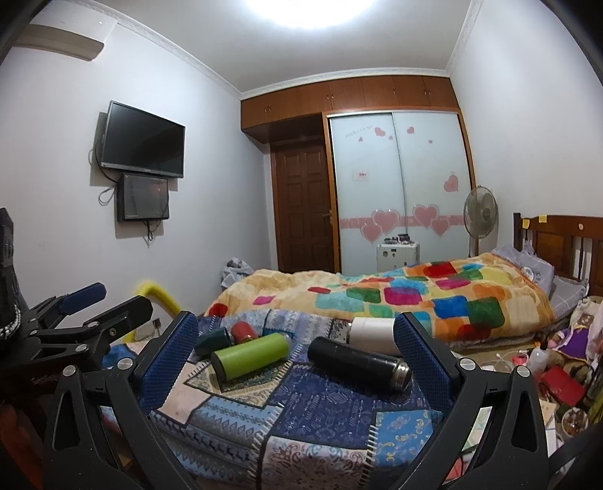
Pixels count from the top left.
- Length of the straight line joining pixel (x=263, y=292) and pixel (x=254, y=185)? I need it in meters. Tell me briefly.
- About 2.13 m.
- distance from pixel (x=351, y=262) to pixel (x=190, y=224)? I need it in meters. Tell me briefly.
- Somewhere around 1.60 m.
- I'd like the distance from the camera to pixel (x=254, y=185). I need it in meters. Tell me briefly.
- Roughly 2.87 m.
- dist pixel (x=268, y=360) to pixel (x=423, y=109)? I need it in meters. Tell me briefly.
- About 2.63 m, straight-line.
